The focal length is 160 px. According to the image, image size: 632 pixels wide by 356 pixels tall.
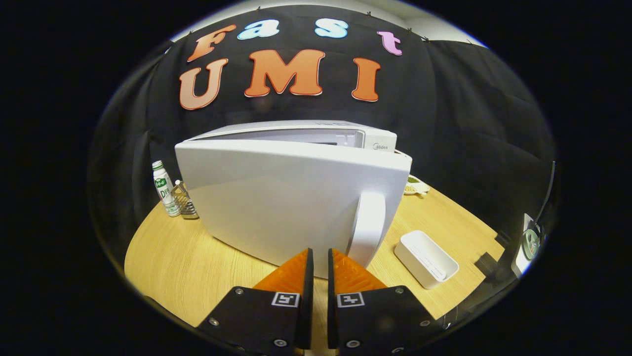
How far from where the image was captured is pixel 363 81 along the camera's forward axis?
60.2cm

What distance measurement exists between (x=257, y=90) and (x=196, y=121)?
342mm

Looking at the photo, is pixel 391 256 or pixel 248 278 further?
pixel 391 256

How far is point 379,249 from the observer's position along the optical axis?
30.8 centimetres

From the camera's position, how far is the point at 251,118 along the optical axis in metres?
0.602

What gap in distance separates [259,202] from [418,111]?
99.6cm

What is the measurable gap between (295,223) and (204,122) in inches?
29.32

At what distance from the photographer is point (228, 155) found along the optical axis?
0.473 ft

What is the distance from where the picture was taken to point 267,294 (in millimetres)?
65

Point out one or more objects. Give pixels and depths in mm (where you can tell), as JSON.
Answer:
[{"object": "white rectangular tray", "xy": [425, 259], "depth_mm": 231}, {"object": "wooden table", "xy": [168, 267]}, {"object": "dark cloth wall", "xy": [469, 123]}, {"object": "little metal rack", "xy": [187, 203], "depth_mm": 379}, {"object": "white microwave", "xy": [296, 148], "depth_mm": 130}, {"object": "green label", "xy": [165, 191]}]

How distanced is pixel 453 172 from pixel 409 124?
48.8 centimetres

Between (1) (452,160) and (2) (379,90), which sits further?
(1) (452,160)

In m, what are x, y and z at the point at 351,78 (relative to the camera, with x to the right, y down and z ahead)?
(0.143, -0.562, 0.586)

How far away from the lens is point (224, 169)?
0.156 meters

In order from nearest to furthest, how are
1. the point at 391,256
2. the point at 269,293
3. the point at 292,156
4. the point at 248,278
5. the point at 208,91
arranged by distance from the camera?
the point at 269,293
the point at 292,156
the point at 248,278
the point at 391,256
the point at 208,91

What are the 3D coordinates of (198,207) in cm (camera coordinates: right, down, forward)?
(-22.3, 4.7, 23.1)

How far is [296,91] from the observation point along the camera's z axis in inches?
22.73

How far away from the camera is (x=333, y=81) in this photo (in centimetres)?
58.1
